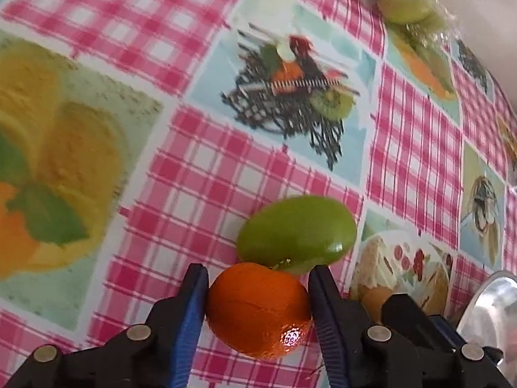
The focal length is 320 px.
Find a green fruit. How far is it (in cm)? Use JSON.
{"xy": [294, 235], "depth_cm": 13.4}
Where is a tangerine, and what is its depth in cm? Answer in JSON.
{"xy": [256, 306], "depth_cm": 10.3}
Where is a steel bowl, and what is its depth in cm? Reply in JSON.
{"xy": [496, 318], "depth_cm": 24.9}
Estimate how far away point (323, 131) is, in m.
0.193
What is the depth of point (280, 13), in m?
0.199
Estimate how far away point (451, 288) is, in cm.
22.4
